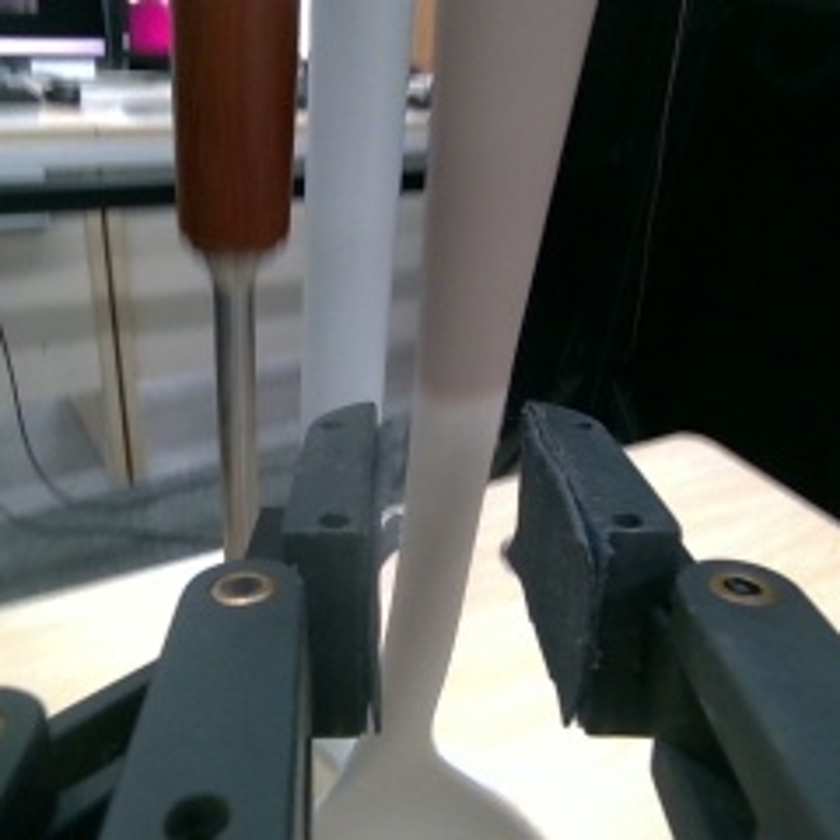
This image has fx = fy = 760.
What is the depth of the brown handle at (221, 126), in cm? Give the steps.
Physical span ≈ 1.7 cm
Edge pixels: (176, 126), (292, 126)
Span in the image = 292 - 176 = 116 px
Depth = focal length × physical span / span in the image = 760 × 1.7 / 116 = 11.1 cm
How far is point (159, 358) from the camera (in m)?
1.508
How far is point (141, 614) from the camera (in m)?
0.454
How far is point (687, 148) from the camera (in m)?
1.323
